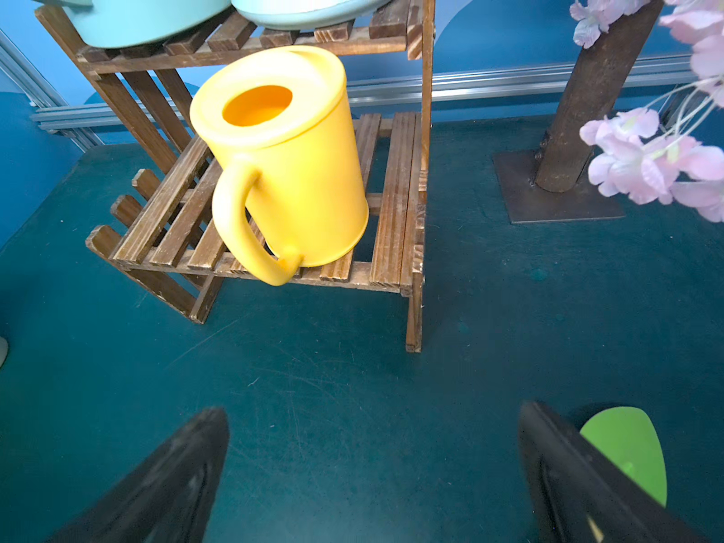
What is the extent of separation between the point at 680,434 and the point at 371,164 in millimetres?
373

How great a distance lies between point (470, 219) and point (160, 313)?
0.460 m

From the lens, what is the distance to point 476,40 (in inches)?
18.16

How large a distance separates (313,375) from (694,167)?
34.2cm

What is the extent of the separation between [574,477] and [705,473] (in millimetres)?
337

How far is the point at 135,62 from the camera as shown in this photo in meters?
0.245

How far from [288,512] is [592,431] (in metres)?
0.292

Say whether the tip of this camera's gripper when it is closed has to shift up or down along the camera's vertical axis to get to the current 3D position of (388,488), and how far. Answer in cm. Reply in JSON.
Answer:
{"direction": "down", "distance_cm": 14.4}

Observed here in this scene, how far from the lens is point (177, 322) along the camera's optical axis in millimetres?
419

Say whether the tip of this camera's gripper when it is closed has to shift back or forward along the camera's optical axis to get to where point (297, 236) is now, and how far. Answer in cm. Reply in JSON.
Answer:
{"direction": "forward", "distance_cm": 12.3}

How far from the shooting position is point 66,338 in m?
0.429

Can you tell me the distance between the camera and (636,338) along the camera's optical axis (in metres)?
0.335

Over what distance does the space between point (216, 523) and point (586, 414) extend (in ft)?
1.224

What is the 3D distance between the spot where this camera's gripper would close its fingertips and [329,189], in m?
0.142

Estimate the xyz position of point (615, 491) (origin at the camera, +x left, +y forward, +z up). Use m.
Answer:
(-0.052, 0.065, -0.042)

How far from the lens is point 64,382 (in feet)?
1.296

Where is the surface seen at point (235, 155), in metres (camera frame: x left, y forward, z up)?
(0.068, 0.161, 0.059)

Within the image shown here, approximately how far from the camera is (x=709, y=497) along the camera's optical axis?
0.267m

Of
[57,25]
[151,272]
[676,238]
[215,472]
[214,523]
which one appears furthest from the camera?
[676,238]

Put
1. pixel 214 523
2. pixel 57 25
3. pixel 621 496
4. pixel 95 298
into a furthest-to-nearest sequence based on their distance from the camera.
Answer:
pixel 95 298 > pixel 214 523 > pixel 57 25 > pixel 621 496

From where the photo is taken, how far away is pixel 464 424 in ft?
1.040

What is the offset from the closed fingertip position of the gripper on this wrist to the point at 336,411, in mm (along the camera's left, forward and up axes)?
(31, 242, -94)

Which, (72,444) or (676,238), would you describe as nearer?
(72,444)

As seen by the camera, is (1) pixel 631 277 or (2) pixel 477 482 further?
(1) pixel 631 277

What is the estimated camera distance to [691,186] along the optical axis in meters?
0.147

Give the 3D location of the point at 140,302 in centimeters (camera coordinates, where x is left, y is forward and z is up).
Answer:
(32.6, 44.4, -4.1)

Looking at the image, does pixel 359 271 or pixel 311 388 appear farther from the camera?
pixel 311 388
